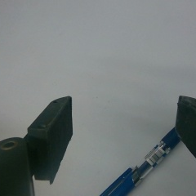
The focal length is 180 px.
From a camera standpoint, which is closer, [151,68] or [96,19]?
[151,68]

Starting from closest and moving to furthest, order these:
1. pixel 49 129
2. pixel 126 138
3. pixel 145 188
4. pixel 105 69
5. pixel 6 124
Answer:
pixel 49 129 < pixel 145 188 < pixel 126 138 < pixel 105 69 < pixel 6 124

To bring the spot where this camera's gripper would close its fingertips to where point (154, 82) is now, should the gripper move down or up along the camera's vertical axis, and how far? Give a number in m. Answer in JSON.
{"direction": "up", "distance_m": 0.022}

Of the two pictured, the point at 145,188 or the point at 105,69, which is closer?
the point at 145,188

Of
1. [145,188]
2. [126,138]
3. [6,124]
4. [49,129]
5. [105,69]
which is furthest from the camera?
[6,124]

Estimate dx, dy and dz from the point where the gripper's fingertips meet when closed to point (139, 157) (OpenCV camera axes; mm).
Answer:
(23, 47, 47)

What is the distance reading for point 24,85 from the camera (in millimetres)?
246

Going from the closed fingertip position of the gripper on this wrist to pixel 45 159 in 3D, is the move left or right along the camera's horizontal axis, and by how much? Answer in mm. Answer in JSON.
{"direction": "left", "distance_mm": 36}

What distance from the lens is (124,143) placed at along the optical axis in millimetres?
168

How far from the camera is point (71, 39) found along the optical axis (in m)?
0.249

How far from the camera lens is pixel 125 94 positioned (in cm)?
18.8

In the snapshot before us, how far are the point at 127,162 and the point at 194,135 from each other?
0.299 ft

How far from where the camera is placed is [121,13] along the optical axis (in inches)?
9.25

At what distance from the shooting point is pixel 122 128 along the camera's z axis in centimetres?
17.5

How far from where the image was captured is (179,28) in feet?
0.639

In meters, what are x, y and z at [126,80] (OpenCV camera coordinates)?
(0.031, -0.019, 0.194)

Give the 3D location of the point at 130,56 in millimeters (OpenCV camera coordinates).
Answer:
(38, -49, 204)

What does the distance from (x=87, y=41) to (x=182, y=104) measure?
17.5 cm

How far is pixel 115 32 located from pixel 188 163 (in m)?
0.170

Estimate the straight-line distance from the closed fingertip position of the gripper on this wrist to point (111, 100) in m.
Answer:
0.079

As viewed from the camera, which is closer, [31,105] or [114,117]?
[114,117]

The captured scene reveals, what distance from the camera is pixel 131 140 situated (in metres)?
0.167

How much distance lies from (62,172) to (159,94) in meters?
0.124

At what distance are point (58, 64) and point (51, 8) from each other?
0.120 m

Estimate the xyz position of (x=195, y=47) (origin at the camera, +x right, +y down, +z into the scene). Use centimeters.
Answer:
(10.2, -5.4, 17.9)

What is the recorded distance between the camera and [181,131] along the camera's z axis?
9.4 cm

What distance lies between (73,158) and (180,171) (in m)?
0.101
